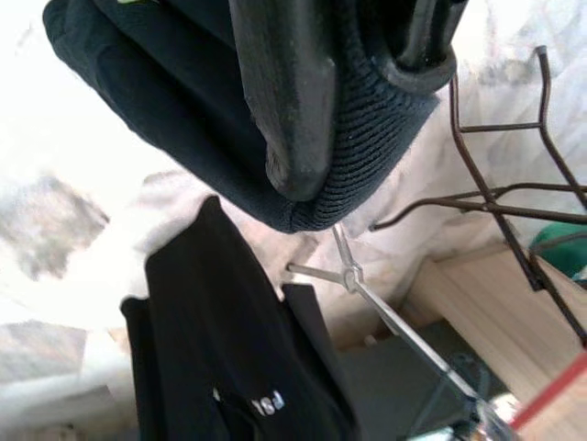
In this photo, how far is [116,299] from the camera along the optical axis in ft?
3.370

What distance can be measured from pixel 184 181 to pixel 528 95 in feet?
3.854

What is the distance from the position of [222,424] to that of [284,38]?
611 mm

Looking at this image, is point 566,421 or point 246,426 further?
point 566,421

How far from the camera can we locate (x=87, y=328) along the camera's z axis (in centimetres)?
104.7

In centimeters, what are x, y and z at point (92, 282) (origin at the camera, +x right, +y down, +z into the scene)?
(-53.0, 14.2, 96.0)

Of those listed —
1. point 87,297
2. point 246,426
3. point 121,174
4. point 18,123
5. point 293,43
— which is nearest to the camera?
point 293,43

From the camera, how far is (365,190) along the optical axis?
79 mm

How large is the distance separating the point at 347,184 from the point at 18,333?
3.882 feet

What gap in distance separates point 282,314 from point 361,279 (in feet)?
1.181

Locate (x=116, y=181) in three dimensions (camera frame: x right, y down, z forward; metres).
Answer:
(-0.401, -0.105, 0.829)

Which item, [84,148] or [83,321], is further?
[83,321]

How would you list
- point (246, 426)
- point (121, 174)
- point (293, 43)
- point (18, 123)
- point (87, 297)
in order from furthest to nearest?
point (87, 297) > point (121, 174) > point (18, 123) > point (246, 426) > point (293, 43)

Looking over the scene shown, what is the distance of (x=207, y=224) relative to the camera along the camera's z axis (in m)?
0.857

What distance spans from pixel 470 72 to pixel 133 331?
1.147m

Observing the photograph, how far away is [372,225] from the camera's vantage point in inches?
51.42

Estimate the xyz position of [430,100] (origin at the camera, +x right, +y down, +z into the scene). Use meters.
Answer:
(0.023, -0.022, 0.063)

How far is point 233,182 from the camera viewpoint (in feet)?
0.386

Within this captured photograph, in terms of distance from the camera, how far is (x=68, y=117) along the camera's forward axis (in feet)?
2.337

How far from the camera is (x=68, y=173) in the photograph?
775 millimetres

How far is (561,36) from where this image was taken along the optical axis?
3.789ft

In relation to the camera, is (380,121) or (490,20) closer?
(380,121)

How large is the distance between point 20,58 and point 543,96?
1415mm
